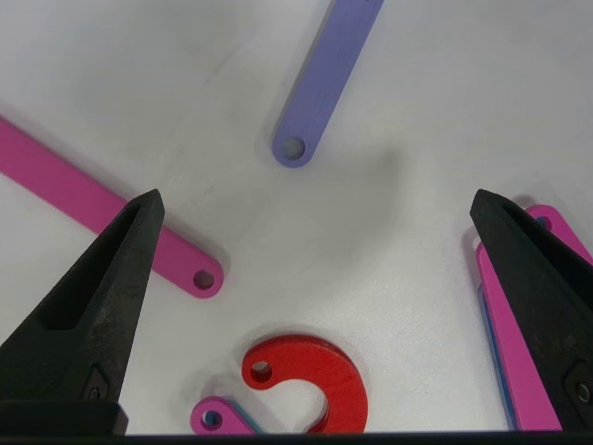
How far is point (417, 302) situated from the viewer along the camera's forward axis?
0.186 m

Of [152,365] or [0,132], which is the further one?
[152,365]

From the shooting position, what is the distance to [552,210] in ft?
0.568

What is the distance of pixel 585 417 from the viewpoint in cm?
7.6

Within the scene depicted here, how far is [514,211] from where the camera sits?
0.107 metres

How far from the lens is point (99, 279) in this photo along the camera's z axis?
8.8 centimetres

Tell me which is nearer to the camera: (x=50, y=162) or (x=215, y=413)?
(x=50, y=162)

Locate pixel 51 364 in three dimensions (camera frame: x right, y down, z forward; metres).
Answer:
(-0.041, 0.024, 0.066)

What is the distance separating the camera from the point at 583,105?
17.9 centimetres

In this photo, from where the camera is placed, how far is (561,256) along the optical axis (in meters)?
0.091

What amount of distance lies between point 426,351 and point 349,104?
12.0 centimetres

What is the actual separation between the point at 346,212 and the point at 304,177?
0.080ft

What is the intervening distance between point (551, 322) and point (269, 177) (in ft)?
0.390

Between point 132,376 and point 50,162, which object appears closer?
point 50,162

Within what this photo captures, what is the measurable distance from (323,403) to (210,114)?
5.63 inches

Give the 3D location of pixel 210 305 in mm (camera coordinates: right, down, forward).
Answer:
(-39, 38, 180)

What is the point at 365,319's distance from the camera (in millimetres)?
186

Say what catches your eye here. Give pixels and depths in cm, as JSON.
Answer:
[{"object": "loose pink bar", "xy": [82, 198], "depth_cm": 16.4}, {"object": "red curve", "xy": [330, 374], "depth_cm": 18.2}, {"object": "loose purple bar", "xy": [323, 81], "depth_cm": 16.5}]
